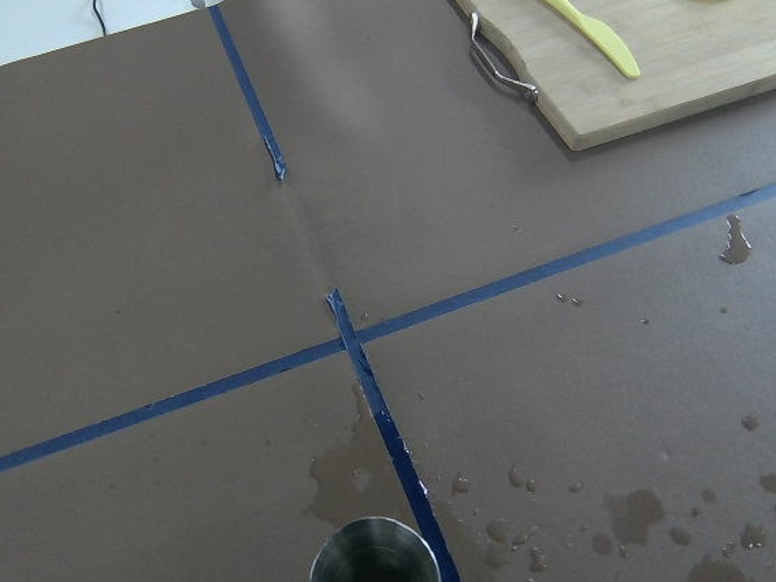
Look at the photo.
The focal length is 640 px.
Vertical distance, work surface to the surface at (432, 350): 0.00m
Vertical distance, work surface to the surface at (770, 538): 0.00m
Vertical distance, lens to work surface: 0.37m
